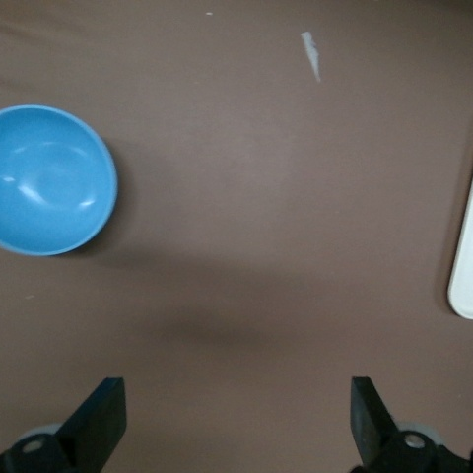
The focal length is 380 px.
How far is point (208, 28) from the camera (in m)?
0.396
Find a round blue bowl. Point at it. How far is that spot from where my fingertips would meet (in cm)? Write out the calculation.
Where the fingertips would meet: pixel (239, 385), depth ≈ 16.4 cm
Round blue bowl: pixel (35, 179), depth ≈ 37.5 cm
Forward = object depth - fingertip depth = 37.5 - 16.4 = 21.1 cm
Right of the fingertips ≈ -21.5 cm
Down from the fingertips ≈ -12.3 cm
Straight-line distance = sqrt(forward^2 + right^2 + down^2) = sqrt(21.1^2 + (-21.5)^2 + (-12.3)^2) = 32.5 cm
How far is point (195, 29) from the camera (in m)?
0.394
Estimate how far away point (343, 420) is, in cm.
46.5
